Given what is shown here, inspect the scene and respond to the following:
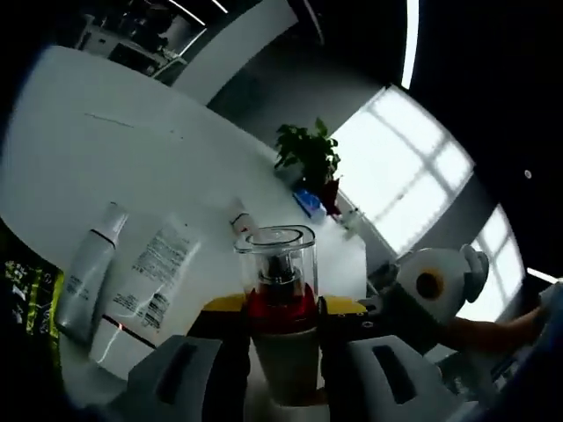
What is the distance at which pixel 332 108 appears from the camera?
2278mm

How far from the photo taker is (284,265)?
83 mm

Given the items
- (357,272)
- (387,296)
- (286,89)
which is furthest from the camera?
(286,89)

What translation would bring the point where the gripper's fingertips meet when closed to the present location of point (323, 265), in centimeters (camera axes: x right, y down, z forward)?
(9.9, 8.9, 33.1)

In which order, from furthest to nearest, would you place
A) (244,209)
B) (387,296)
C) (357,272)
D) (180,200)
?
(357,272), (244,209), (180,200), (387,296)

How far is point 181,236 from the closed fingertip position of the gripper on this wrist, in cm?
13.1

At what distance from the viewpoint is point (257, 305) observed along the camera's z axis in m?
0.090

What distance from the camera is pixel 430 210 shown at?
1.832 meters

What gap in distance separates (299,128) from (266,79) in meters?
2.580

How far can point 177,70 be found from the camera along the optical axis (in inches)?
61.22

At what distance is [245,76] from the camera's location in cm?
270.7

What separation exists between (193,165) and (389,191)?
2.293 m

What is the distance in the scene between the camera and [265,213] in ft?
1.430

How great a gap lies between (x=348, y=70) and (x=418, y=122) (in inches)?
51.78

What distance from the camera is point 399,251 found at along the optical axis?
1975 mm

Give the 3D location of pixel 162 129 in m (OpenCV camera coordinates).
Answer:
(-0.280, -0.185, 0.326)

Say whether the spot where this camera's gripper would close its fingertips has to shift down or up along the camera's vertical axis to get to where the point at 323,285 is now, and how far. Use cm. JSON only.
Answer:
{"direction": "down", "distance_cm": 10.9}

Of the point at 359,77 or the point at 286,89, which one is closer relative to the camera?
the point at 359,77

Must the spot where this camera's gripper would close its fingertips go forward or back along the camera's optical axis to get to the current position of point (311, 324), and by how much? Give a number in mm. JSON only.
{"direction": "back", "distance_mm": 37}

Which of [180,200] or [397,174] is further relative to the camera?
[397,174]

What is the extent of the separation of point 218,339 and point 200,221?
0.206 meters

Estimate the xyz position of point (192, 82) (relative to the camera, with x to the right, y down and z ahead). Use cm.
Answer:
(-126.9, -175.5, 185.2)

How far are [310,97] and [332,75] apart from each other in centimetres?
55.2

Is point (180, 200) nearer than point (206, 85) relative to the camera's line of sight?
Yes

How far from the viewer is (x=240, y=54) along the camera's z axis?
1.921 m

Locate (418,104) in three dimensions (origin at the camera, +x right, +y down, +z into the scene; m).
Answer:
(1.926, -1.550, 1.850)

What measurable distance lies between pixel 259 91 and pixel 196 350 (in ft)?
10.825
